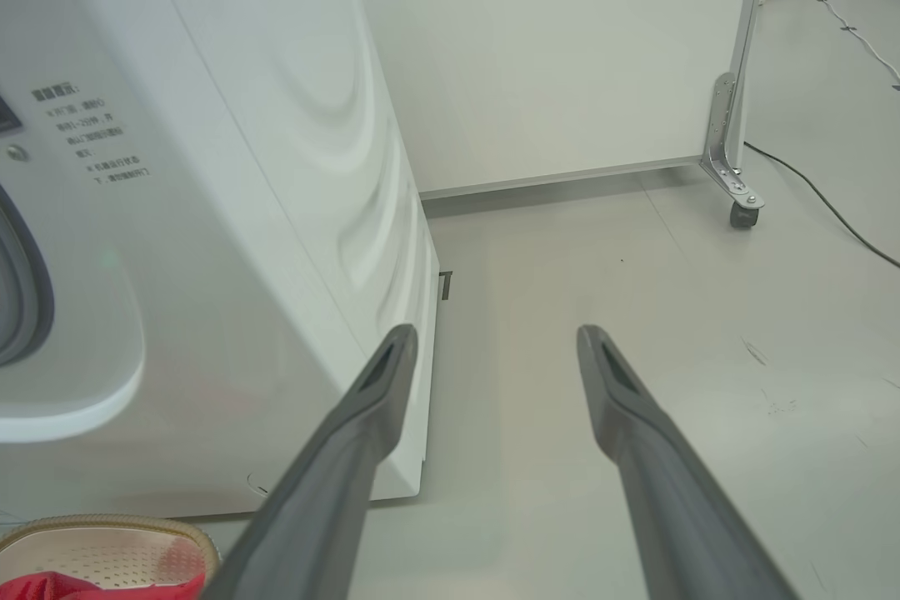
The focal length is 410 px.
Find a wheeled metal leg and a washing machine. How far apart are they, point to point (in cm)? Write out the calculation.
Wheeled metal leg: pixel (716, 165), depth ≈ 85.1 cm
Washing machine: pixel (182, 194), depth ≈ 20.5 cm
Gap in the image plane ≈ 70.4 cm
Depth gap = 85.1 - 20.5 = 64.6 cm
Straight-line distance = √(gap in the image plane² + depth gap²) = √(70.4² + 64.6²) = 95.5 cm
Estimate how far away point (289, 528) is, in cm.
6.0
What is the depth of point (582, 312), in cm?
70.9
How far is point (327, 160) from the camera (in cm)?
35.3
